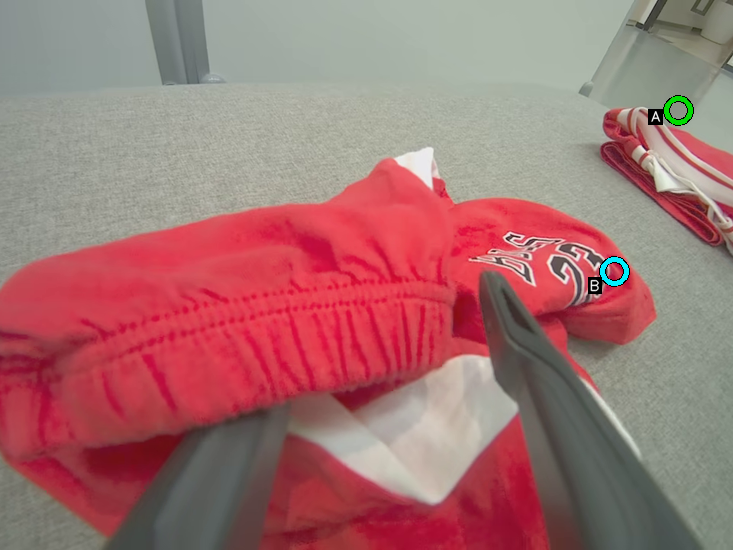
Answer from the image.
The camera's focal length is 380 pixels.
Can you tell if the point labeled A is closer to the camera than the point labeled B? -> No.
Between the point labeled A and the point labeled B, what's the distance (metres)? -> 2.406
